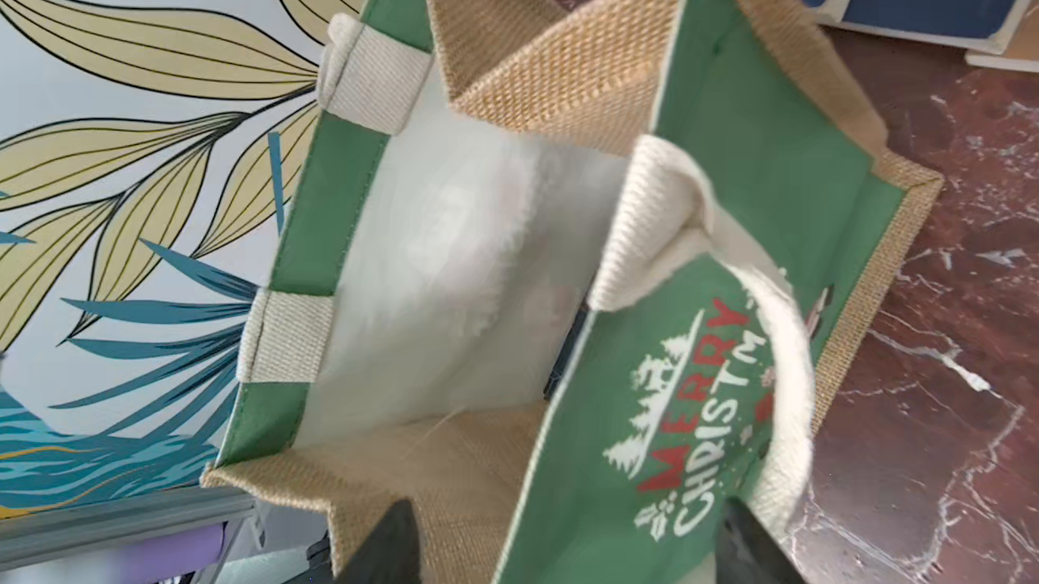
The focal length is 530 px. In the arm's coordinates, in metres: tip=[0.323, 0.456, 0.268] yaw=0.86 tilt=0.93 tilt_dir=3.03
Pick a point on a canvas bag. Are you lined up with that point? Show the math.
Canvas bag: at (694, 115)
Where the gripper would land if it went straight down: (787, 446)
Gap right in the image ≈ 0.014 m, ignoring height (the point only appears left of the landing spot because of the viewpoint)
Gap up in the image ≈ 0.085 m
Image right, in the arm's axes = (cos(yaw), sin(yaw)) = (cos(0.86), sin(0.86)) = (0.652, 0.758)
Image up, in the arm's axes = (-sin(yaw), cos(yaw)) = (-0.758, 0.652)
Move = gap right · image right + gap up · image up = 0.014 · (0.652, 0.758) + 0.085 · (-0.758, 0.652) = (-0.055, 0.066) m
New position = tip + move = (0.323, 0.456) + (-0.055, 0.066) = (0.268, 0.522) m
Distance to move = √((-0.055)² + 0.066²) = 0.086 m
Lined up (within 0.02 m)? 0.086 ≥ 0.02, so no
